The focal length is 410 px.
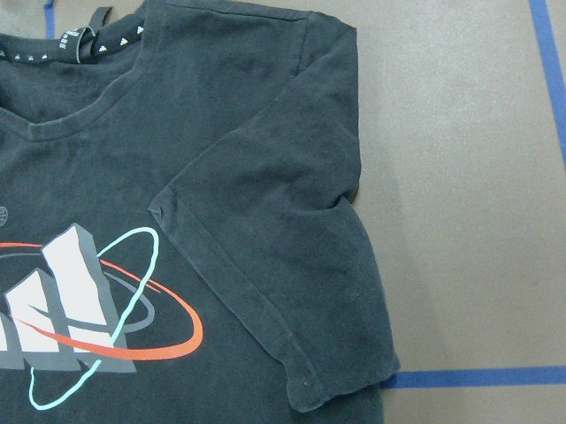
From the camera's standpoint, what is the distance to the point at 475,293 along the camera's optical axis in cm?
25.1

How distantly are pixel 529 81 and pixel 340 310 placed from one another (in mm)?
193

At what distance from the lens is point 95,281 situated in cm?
31.8

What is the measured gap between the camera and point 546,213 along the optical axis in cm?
24.9

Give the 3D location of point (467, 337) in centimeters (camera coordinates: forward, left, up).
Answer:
(24.7, -11.1, -7.7)

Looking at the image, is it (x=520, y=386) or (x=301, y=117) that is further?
(x=301, y=117)

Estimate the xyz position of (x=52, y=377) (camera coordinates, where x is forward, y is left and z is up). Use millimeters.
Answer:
(314, 178, -129)

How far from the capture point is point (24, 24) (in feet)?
1.277

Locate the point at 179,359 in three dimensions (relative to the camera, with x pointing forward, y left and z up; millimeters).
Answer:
(287, 74, -104)

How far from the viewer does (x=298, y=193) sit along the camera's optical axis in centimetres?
26.9

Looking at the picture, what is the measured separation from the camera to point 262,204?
281 mm

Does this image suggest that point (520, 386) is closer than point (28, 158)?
Yes

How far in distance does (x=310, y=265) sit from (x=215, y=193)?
0.090 metres

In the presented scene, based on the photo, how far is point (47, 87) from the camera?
36.5 centimetres

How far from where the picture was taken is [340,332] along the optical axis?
0.796ft

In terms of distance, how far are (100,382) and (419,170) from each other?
0.275 m

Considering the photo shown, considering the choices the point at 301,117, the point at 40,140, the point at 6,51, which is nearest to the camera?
the point at 301,117

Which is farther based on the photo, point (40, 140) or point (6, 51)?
point (6, 51)

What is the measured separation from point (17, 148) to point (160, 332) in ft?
0.706

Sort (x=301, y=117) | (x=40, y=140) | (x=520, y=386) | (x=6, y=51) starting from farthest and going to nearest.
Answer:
1. (x=6, y=51)
2. (x=40, y=140)
3. (x=301, y=117)
4. (x=520, y=386)

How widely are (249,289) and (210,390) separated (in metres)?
0.074

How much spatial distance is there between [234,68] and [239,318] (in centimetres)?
19.0

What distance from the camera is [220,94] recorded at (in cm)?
31.8
